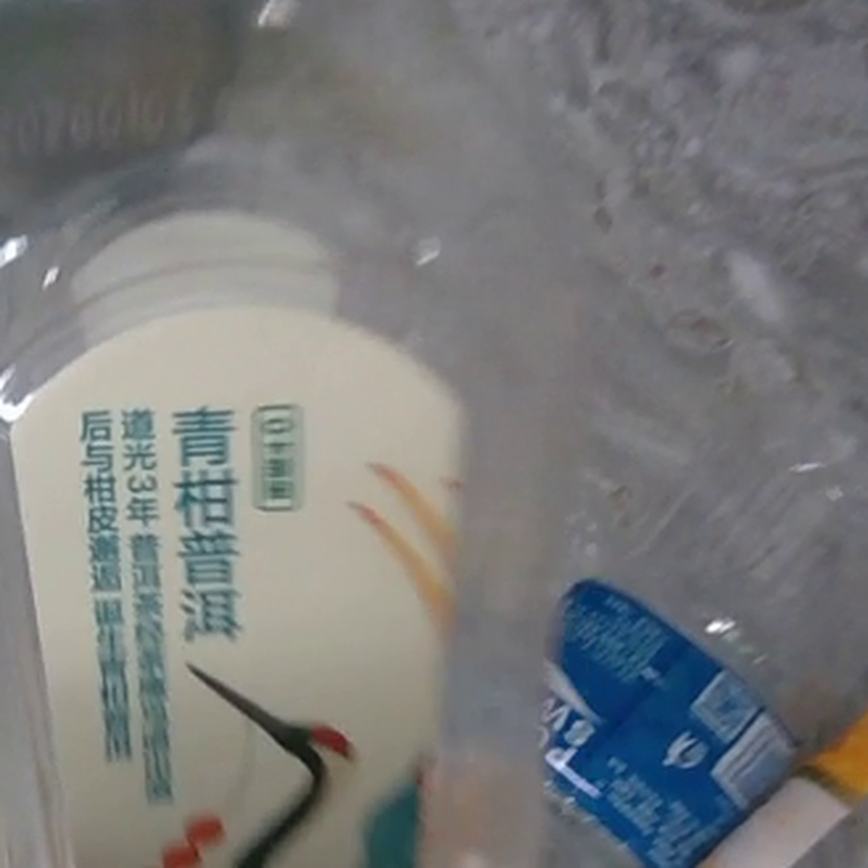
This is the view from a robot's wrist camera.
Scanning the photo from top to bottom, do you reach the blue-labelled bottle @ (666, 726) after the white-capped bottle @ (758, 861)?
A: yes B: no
B
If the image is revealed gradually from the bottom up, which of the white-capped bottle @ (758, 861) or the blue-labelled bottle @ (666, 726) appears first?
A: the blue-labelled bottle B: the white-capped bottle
B
